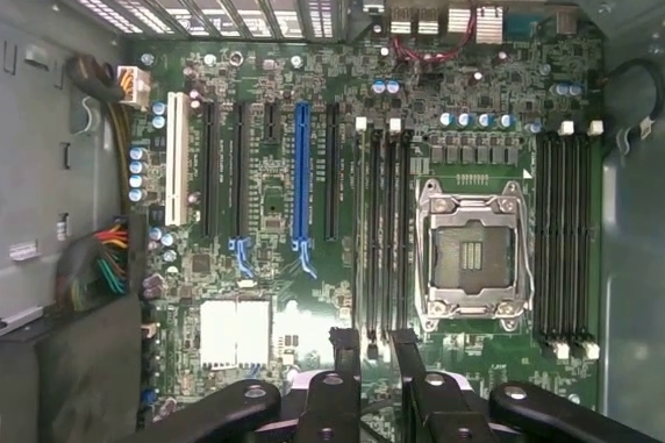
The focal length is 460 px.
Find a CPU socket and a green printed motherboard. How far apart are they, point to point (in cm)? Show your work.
CPU socket: pixel (473, 273), depth ≈ 31.3 cm
Green printed motherboard: pixel (334, 180), depth ≈ 31.2 cm
Difference in the image plane ≈ 11.5 cm
Depth difference = 31.3 − 31.2 = 0.1 cm
Distance = √(difference in the image plane² + depth difference²) = √(11.5² + 0.1²) = 11.5 cm
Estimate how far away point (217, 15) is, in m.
0.266
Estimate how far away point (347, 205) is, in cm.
31.3
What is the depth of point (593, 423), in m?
0.090
